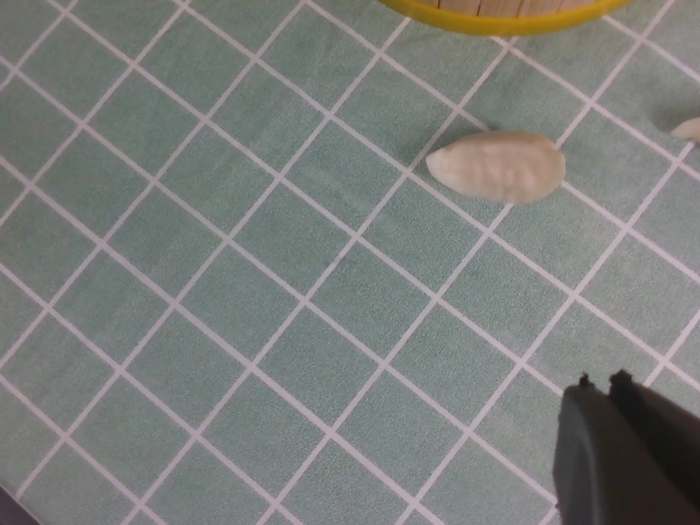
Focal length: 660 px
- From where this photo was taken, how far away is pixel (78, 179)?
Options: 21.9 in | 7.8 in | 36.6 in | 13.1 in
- 13.1 in
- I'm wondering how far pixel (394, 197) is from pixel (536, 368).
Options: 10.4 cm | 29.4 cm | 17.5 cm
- 10.4 cm
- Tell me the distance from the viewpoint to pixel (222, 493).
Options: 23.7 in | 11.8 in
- 11.8 in
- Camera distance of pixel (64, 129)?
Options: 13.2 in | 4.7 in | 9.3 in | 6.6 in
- 13.2 in
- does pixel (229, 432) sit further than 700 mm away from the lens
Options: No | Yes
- No
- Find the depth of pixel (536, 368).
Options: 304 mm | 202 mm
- 304 mm
